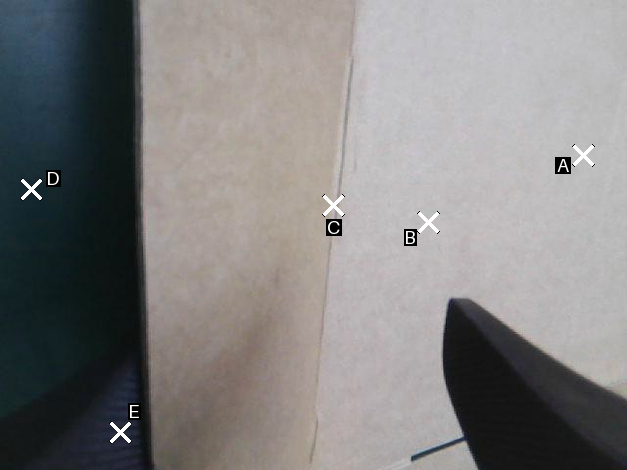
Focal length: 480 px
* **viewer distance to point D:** 5.0 inches.
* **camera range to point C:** 7.1 inches.
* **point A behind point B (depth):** 1.7 inches.
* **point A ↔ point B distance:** 4.1 inches.
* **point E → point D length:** 2.9 inches.
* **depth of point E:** 3.3 inches.
